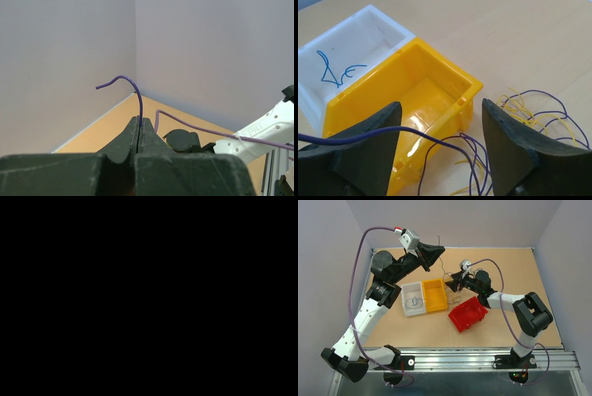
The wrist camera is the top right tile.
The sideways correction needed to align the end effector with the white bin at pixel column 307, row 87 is eight inches to the left.
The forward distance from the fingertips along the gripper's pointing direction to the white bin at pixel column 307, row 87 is four inches.
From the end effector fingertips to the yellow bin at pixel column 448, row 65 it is five inches.
